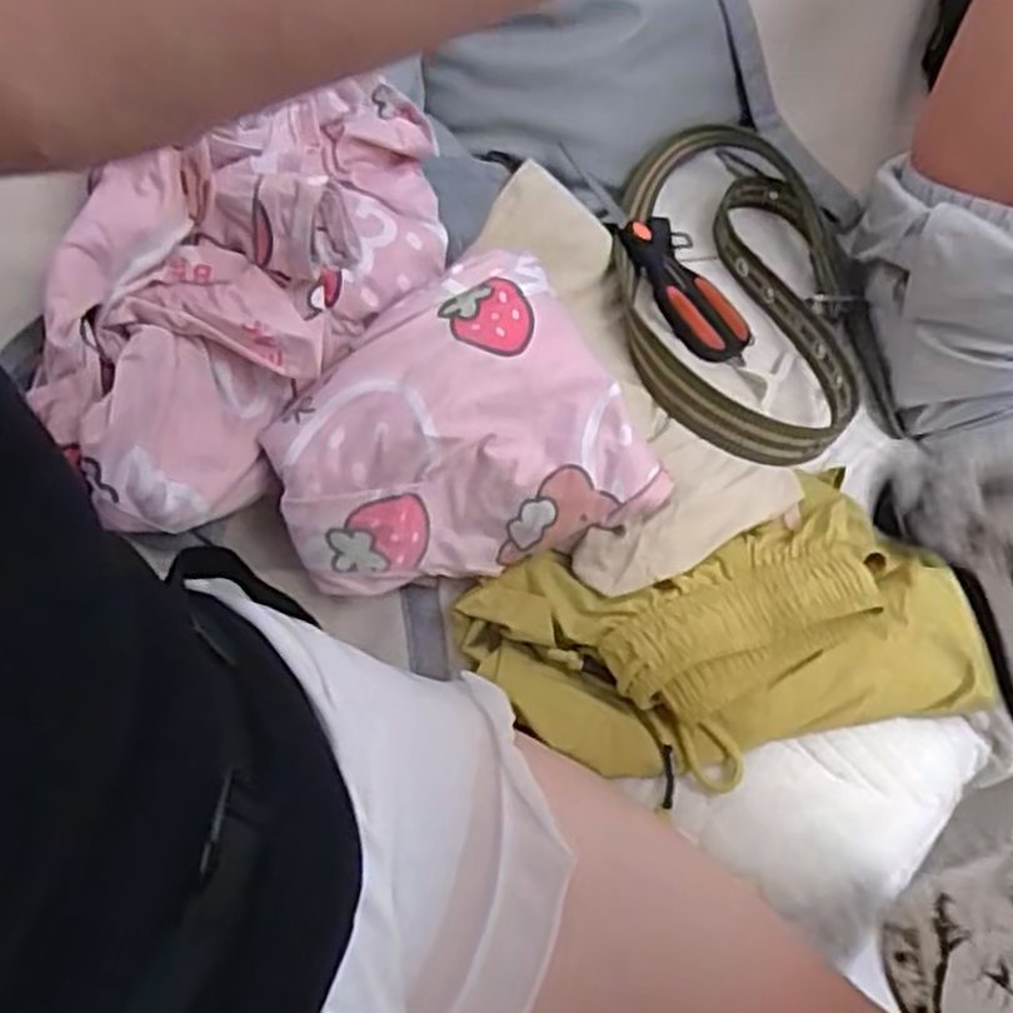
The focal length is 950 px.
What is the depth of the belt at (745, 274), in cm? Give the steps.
Opposite edges: (701, 126), (772, 465)
Actual size: about 26.6 cm
Apparent size = sqrt((772 - 701)^2 + (465 - 126)^2) = 346 px
Depth = focal length * actual size / apparent size = 950 * 26.6 / 346 = 73.0 cm
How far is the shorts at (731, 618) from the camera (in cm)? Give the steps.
Opposite edges: (516, 716), (961, 576)
Actual size: about 29.1 cm
Apparent size = sqrt((961 - 516)^2 + (716 - 576)^2) = 467 px
Depth = focal length * actual size / apparent size = 950 * 29.1 / 467 = 59.2 cm
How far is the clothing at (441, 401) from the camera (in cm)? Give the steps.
Opposite edges: (294, 550), (608, 372)
Actual size: about 22.7 cm
Apparent size = sqrt((608 - 294)^2 + (550 - 372)^2) = 361 px
Depth = focal length * actual size / apparent size = 950 * 22.7 / 361 = 59.7 cm
